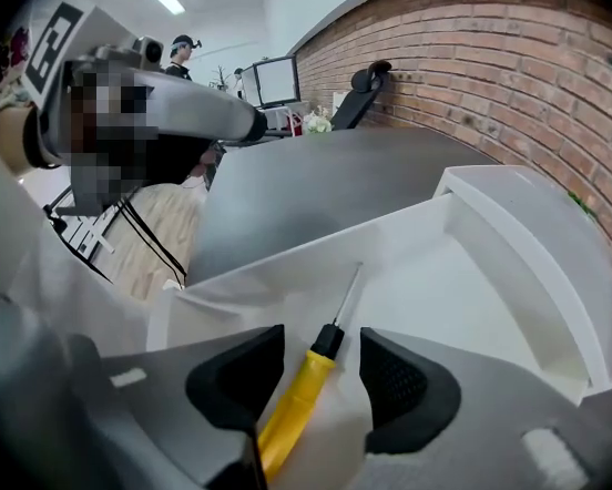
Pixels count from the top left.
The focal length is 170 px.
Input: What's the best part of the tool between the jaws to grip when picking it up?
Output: Its handle, not the thin shaft.
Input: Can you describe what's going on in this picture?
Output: A gripper with black-tipped jaws is positioned over a tool lying in a pale open container next to a grey tabletop. Another robotic device or gripper is at the upper left, and a brick wall runs along the right. In the background there is a person in a dark cap, along with a screen and a black chair.
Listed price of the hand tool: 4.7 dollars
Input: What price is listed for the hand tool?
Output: 4.7 dollars
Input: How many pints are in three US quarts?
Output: There are six US pints in three US quarts.
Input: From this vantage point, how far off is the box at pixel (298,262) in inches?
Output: 4.3 in
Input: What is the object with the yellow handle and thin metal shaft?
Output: It is a screwdriver.
